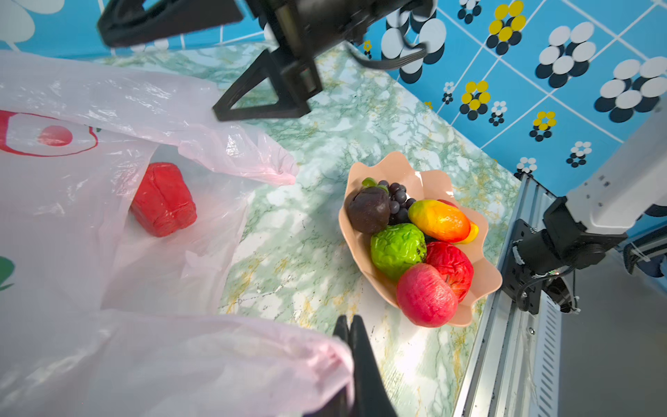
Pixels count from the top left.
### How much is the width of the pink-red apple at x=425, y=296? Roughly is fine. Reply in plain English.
Looks like 5 centimeters.

